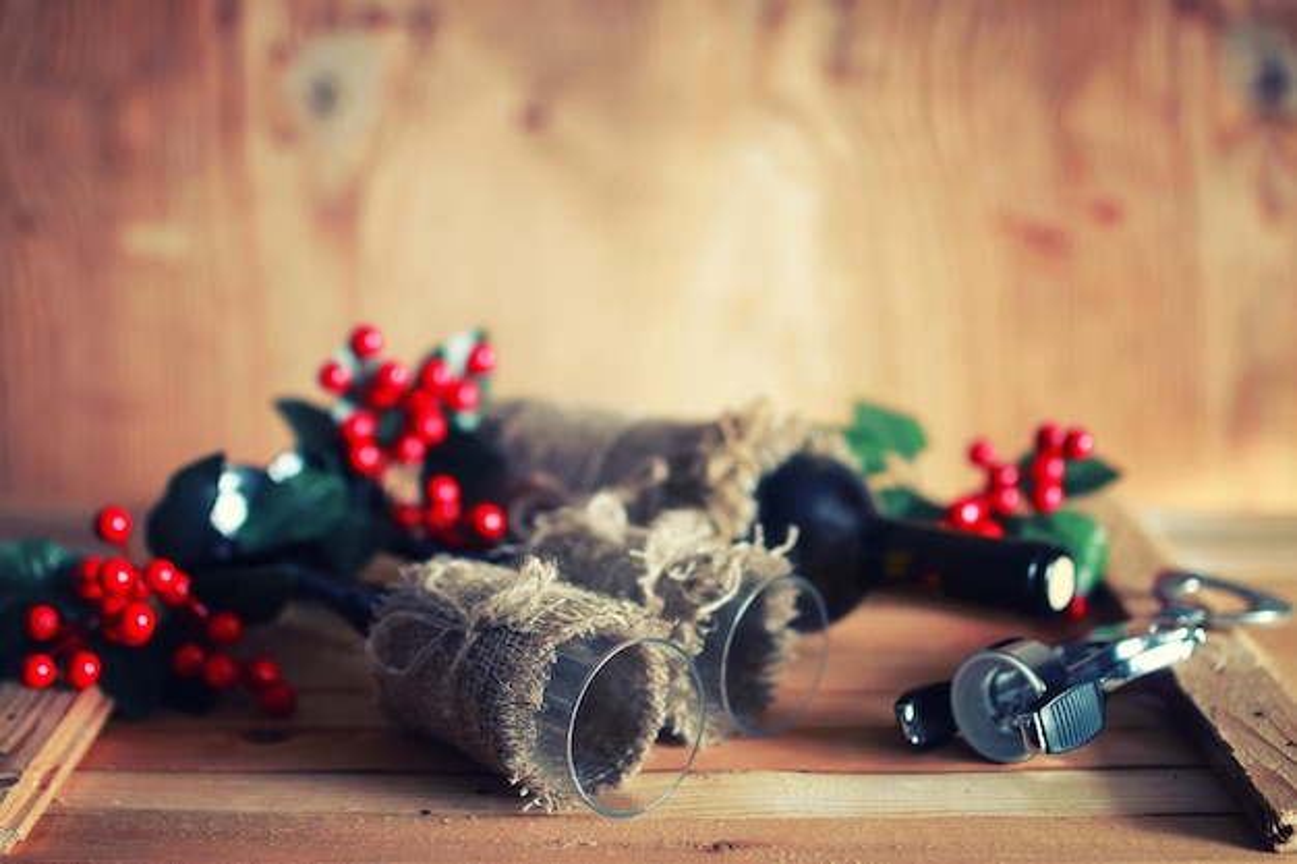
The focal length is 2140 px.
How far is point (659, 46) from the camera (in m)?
1.016
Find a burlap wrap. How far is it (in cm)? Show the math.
Position in the image: (653, 454)
Opposite edges: (479, 434), (848, 458)
Apparent size = sqrt((848 - 479)^2 + (458 - 434)^2) = 370 px
True size ≈ 14.0 cm
Depth = focal length * true size / apparent size = 2140 * 14.0 / 370 = 81.0 cm
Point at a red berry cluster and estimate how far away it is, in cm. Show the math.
Position in the image: (137, 624)
Opposite edges: (34, 606), (295, 693)
Apparent size = sqrt((295 - 34)^2 + (693 - 606)^2) = 275 px
True size ≈ 9.3 cm
Depth = focal length * true size / apparent size = 2140 * 9.3 / 275 = 72.4 cm
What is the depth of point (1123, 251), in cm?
104.6
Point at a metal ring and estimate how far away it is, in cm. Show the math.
Position in the image: (1208, 618)
Opposite edges: (1155, 591), (1289, 614)
Apparent size = sqrt((1289 - 1155)^2 + (614 - 591)^2) = 136 px
True size ≈ 5.1 cm
Depth = focal length * true size / apparent size = 2140 * 5.1 / 136 = 80.2 cm
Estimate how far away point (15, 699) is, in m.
0.713
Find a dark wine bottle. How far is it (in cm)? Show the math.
Position in the image: (898, 545)
Opposite edges: (757, 500), (1072, 595)
Apparent size = sqrt((1072 - 757)^2 + (595 - 500)^2) = 329 px
True size ≈ 11.7 cm
Depth = focal length * true size / apparent size = 2140 * 11.7 / 329 = 76.1 cm
